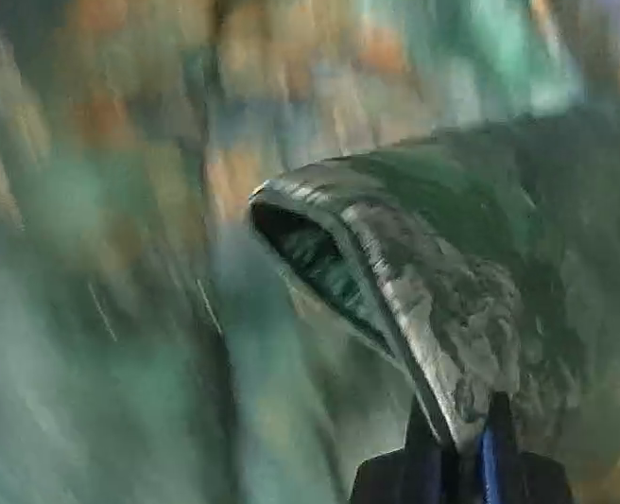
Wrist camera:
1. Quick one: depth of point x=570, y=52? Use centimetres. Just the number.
28.3
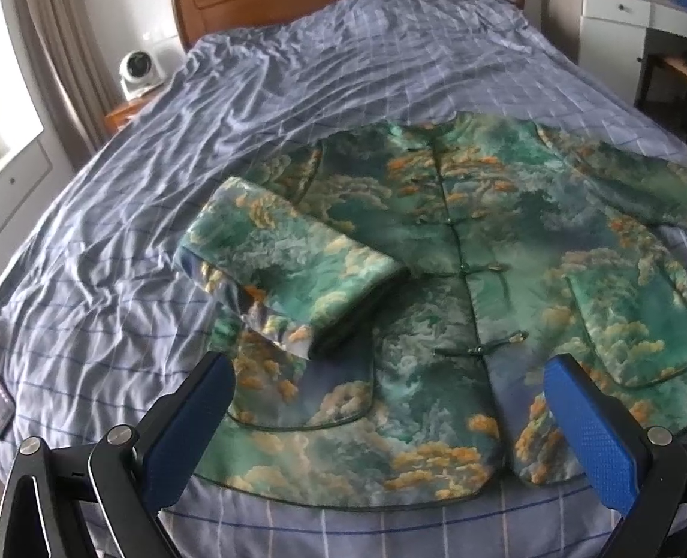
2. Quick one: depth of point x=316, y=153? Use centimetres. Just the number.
55.5
